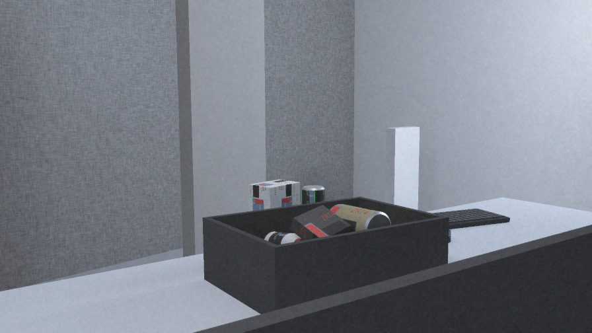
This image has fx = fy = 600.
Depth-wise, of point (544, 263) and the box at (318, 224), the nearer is point (544, 263).
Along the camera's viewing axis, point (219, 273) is 109 cm out.
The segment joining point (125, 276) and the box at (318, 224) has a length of 40 cm.
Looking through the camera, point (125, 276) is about 117 cm away.
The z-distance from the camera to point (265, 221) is 120 cm.
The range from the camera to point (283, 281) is 93 cm.
